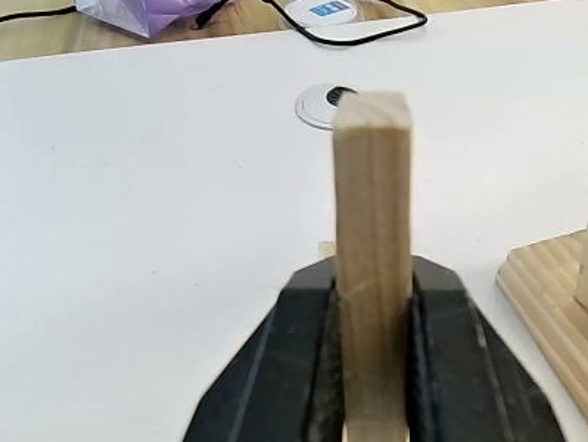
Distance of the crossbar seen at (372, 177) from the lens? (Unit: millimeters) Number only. 68
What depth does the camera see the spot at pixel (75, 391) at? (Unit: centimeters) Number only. 21.2
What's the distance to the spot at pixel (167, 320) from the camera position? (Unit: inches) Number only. 9.1
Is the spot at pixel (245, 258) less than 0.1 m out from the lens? Nope
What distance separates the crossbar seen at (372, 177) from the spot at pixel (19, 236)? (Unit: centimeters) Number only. 26.6
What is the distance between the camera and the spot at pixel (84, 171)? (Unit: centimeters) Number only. 31.4
